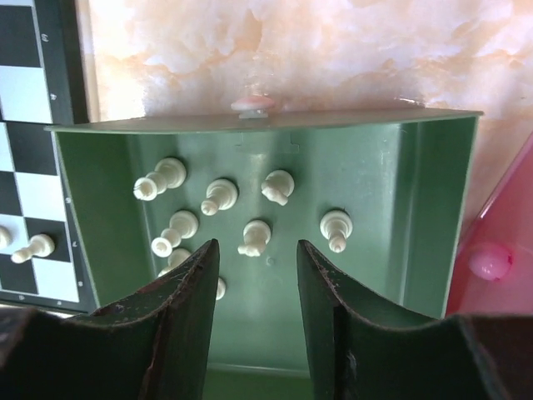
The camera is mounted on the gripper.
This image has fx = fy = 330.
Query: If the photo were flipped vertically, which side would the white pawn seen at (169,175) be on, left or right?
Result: Left.
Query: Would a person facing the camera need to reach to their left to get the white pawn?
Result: No.
